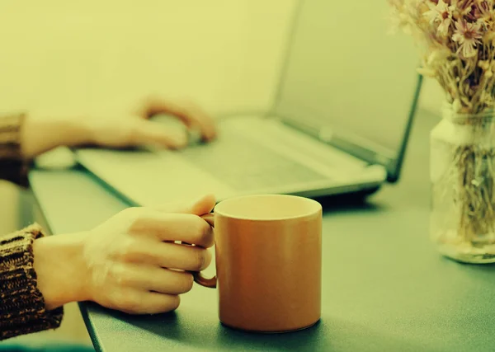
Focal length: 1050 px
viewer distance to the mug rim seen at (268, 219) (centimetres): 76.9
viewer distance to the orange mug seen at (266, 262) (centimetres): 77.6
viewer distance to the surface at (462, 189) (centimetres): 90.6
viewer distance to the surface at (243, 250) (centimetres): 78.0
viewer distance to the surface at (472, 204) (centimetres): 90.5
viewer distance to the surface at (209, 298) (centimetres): 86.2
